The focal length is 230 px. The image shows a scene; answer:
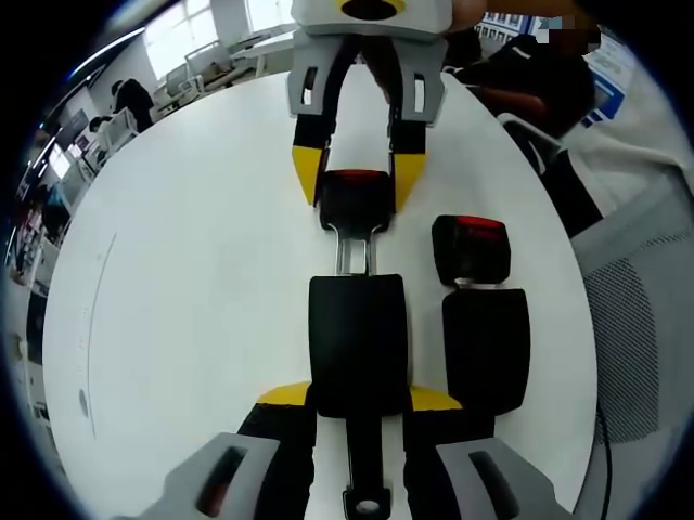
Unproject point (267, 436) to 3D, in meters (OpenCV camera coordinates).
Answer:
(-0.030, 0.054, 0.060)

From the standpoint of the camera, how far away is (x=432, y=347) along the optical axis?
0.433 feet

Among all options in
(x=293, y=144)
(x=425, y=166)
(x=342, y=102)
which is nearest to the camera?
(x=293, y=144)

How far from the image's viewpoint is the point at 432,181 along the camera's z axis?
18.6 cm

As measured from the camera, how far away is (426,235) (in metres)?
0.16

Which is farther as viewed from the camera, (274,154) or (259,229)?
(274,154)

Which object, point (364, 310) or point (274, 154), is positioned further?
point (274, 154)

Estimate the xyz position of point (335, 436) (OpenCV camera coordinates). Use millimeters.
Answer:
(-12, 95, 112)

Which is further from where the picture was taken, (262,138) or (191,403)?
(262,138)

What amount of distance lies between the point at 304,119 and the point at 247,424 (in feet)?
0.54

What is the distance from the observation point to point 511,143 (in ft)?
0.76

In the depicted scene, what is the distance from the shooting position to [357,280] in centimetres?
11.9

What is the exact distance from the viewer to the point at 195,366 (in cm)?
12.2

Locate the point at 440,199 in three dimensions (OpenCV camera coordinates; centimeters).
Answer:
(7.2, -6.5, 17.8)

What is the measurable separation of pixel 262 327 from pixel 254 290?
2.7 cm

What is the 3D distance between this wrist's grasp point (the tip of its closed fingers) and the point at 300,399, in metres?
0.04

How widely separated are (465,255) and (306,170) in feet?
0.38

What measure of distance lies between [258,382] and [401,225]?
146mm

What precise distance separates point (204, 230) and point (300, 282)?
0.11 m

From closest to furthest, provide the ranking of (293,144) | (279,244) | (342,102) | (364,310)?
(364,310) → (293,144) → (279,244) → (342,102)

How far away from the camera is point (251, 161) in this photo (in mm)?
199

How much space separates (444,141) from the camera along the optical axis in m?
0.22

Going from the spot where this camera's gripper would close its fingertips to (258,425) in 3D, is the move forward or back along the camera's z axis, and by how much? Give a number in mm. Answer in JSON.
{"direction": "back", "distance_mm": 50}

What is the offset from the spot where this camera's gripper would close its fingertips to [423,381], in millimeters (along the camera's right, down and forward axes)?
(37, 5, 8)

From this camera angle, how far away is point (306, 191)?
0.15 metres

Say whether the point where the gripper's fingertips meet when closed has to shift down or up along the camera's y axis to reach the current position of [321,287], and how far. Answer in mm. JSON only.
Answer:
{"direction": "up", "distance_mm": 53}

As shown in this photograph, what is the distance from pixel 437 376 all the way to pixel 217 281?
0.537 feet
